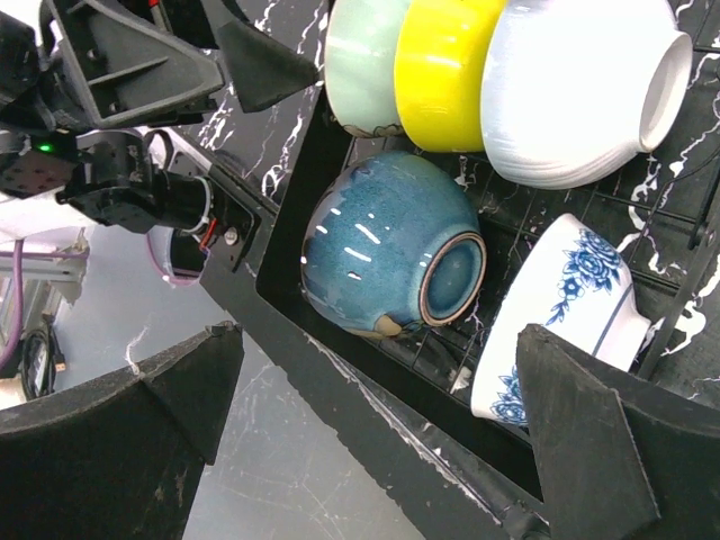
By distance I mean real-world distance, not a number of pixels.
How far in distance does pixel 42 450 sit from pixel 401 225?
0.210 metres

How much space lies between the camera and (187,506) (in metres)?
0.114

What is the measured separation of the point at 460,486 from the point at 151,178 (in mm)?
403

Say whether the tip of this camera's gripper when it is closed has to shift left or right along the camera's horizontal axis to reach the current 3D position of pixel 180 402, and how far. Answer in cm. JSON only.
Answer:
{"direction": "left", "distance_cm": 4.4}

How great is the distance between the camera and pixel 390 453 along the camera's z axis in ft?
1.272

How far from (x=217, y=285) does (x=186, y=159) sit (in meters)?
0.177

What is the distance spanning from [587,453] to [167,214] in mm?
512

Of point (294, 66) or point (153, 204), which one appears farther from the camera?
point (153, 204)

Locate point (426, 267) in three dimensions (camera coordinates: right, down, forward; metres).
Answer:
(0.036, -0.001, 0.261)

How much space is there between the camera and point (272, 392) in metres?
0.488

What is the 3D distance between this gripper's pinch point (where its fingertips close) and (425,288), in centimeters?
12.0

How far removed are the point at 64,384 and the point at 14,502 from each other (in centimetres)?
89.3

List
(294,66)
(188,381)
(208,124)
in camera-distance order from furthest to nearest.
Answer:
(208,124) > (294,66) > (188,381)

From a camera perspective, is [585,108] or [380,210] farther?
[380,210]

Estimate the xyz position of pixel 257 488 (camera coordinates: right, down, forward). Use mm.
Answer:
(-102, 219, 493)

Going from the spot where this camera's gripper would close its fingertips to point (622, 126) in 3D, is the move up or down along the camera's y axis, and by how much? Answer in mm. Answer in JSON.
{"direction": "up", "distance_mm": 84}

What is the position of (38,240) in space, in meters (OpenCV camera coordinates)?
(-0.490, -0.045, 0.786)

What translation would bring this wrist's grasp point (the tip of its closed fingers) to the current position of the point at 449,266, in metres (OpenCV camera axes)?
(0.046, -0.021, 0.127)

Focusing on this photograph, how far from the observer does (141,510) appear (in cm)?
9.4

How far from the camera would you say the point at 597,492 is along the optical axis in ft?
0.281

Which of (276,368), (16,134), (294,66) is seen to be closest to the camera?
(294,66)

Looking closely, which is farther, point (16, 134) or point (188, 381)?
point (16, 134)

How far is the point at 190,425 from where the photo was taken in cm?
11.4

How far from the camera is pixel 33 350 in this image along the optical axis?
91.2 cm

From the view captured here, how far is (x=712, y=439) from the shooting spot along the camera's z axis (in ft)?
0.178

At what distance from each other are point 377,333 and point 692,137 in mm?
218

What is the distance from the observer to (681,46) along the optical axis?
0.689 feet
